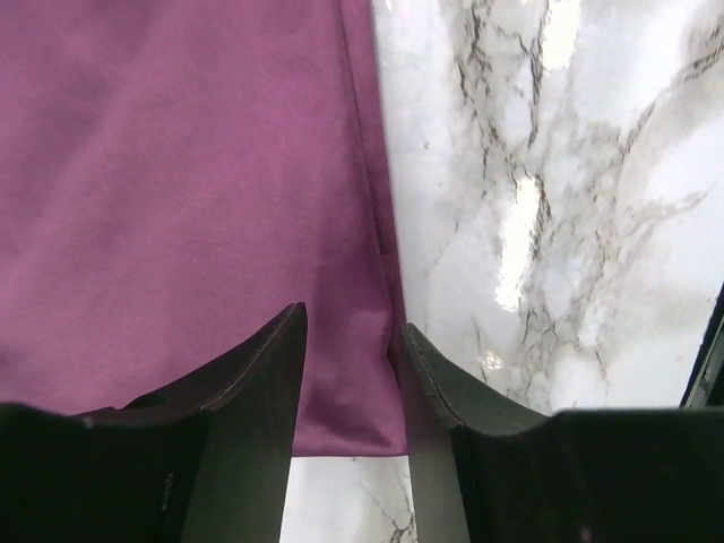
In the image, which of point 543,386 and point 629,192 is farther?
point 543,386

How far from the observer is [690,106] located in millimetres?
142

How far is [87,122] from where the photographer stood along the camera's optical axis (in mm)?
161

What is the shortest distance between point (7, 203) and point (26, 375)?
7.5 cm

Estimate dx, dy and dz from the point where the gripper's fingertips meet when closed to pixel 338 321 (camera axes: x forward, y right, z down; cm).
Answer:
(2.4, -0.4, -0.1)

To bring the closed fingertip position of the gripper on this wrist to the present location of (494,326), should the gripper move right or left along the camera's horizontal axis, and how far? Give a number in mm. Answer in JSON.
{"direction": "right", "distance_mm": 56}

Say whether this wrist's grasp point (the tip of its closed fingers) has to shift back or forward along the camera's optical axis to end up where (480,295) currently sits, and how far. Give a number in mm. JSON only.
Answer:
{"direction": "forward", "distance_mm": 19}

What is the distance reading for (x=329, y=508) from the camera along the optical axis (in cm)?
20.4

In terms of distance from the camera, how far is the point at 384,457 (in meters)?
0.192

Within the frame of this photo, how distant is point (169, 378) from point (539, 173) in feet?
0.552

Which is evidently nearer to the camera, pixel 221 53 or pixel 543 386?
pixel 221 53

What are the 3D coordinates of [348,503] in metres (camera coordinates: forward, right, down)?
(0.202, -0.007, 0.104)

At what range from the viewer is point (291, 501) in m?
0.205

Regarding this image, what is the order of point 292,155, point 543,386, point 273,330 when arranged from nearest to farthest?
point 273,330 → point 292,155 → point 543,386

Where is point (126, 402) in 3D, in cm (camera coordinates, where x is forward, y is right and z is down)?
(19.3, -10.5, 5.5)

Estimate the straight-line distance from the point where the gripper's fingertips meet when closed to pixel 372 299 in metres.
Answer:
0.025

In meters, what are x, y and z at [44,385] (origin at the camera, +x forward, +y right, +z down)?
(0.194, -0.142, 0.048)

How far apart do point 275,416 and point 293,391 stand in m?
0.025

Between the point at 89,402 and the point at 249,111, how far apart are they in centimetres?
14.6

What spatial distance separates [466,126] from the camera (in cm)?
15.1

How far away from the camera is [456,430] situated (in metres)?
0.061

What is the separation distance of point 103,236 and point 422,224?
0.124 metres

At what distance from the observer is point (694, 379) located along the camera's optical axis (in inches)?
6.60

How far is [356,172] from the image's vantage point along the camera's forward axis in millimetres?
155

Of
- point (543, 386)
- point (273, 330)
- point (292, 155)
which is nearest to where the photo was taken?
point (273, 330)

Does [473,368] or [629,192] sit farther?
[473,368]

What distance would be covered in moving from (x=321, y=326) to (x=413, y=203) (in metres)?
0.059
